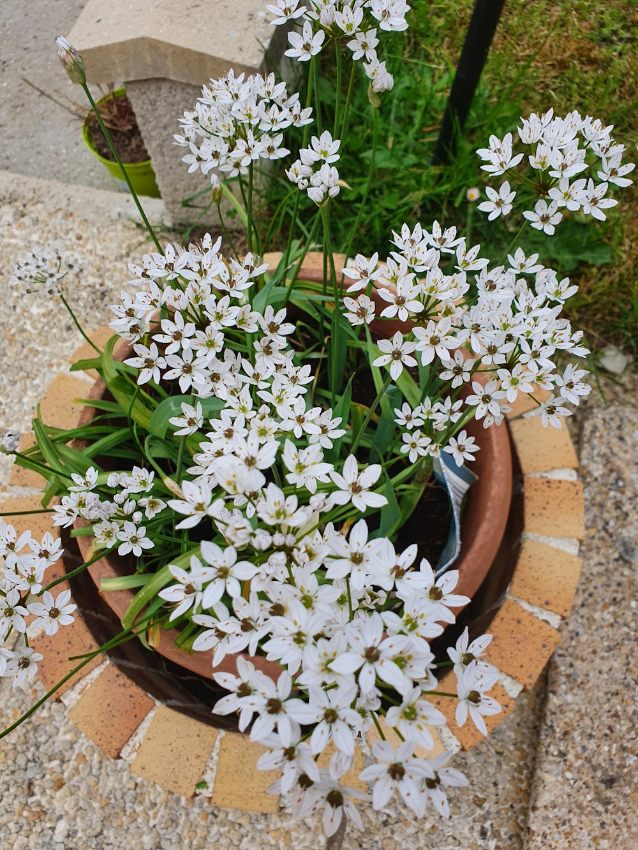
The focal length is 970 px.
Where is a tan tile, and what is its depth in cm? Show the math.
Position in the image: (111, 710)
Edges: (97, 744), (125, 676)
Apparent size = √((125 - 97)² + (744 - 676)²) = 74 px
Real size ≈ 6.2 cm
Distance from the camera = focal length × real size / apparent size = 970 × 6.2 / 74 = 81.3 cm
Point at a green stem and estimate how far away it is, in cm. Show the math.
Position in the image: (335, 307)
Edges: (323, 206), (333, 407)
Apparent size = √((333 - 323)² + (407 - 206)²) = 201 px
Real size ≈ 16.8 cm
Distance from the camera = focal length × real size / apparent size = 970 × 16.8 / 201 = 81.1 cm
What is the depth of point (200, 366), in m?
0.679
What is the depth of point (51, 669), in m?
0.840
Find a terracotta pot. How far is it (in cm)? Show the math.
Position in the image: (472, 523)
Edges: (94, 581), (510, 490)
Apparent size = √((510 - 94)² + (581 - 490)²) = 426 px
Real size ≈ 36.6 cm
Distance from the camera = focal length × real size / apparent size = 970 × 36.6 / 426 = 83.3 cm
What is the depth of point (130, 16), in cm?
107.1
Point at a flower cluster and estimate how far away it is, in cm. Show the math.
Position in the image: (469, 331)
Edges: (356, 257), (578, 402)
Apparent size = √((578 - 356)² + (402 - 257)²) = 265 px
Real size ≈ 19.0 cm
Distance from the camera = focal length × real size / apparent size = 970 × 19.0 / 265 = 69.5 cm
